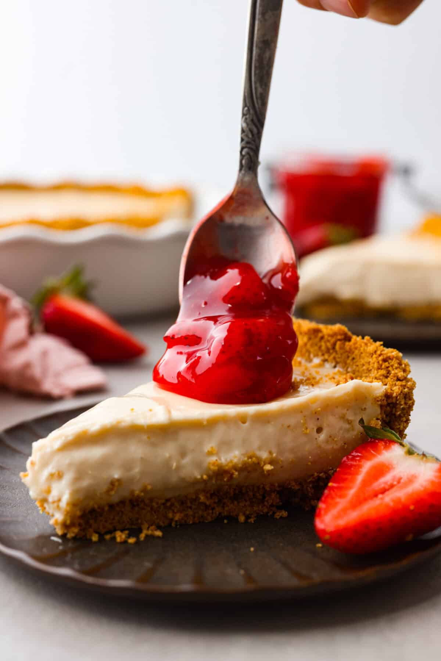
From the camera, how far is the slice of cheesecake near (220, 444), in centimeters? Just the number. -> 33.4
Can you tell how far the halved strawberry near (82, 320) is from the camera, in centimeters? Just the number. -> 50.6
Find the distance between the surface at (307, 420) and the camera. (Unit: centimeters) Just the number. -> 34.0
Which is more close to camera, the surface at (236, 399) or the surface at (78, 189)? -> surface at (236, 399)
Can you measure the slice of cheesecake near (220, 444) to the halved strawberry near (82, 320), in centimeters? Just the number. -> 18.5
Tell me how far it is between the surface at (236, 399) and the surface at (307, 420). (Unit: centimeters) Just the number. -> 2.1
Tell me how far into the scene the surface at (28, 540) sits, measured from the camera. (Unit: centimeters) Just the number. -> 31.3
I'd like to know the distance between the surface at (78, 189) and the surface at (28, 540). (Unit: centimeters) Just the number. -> 37.3
